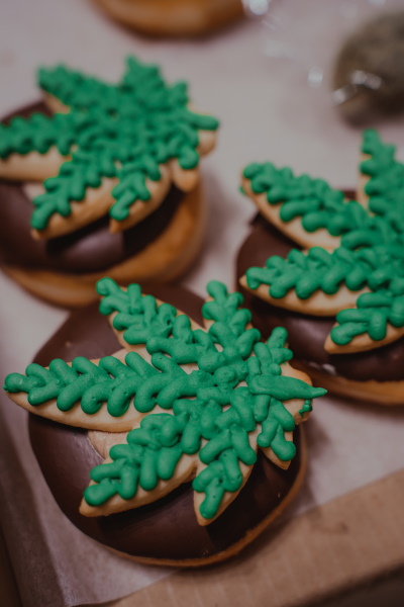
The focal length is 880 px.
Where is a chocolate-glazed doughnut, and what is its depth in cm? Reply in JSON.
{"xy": [171, 511], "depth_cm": 26.4}
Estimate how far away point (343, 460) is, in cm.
31.1
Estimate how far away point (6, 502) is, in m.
0.29
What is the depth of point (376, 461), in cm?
31.0
